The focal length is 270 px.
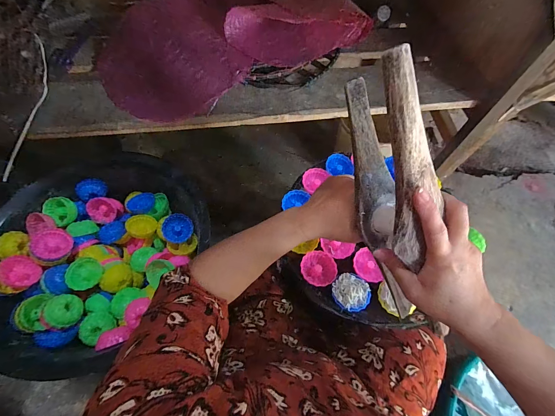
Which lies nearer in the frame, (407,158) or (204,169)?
(407,158)

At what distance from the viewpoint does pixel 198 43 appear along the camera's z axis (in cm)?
58.2

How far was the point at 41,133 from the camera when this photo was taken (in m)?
0.54

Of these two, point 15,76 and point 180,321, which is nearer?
point 180,321

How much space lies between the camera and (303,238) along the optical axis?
1.097 feet

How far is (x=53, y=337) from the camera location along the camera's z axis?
18.90 inches

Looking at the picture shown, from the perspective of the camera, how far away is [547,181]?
109.5cm

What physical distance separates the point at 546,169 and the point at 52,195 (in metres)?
1.69

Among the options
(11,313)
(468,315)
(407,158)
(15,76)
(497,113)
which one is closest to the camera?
(407,158)

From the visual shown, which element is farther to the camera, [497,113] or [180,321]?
[497,113]

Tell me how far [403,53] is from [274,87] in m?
0.45

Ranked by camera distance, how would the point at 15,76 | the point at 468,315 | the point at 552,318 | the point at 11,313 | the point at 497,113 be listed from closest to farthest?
the point at 468,315 → the point at 11,313 → the point at 15,76 → the point at 497,113 → the point at 552,318

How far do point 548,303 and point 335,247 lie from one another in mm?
851

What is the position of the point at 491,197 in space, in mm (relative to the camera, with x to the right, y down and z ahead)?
(815, -38, 1049)

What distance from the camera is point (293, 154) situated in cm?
112.6

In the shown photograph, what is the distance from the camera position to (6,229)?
1.821ft

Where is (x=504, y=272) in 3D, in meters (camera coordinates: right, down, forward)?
(0.736, 0.210, 0.891)

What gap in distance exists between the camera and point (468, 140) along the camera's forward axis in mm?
676

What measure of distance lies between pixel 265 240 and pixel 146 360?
17.2 centimetres

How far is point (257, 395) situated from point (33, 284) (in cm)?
50.9

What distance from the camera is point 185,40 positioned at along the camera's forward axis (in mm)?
584

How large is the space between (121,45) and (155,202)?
13.83 inches

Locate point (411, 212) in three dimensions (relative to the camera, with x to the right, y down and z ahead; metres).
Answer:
(0.120, 0.004, 0.246)
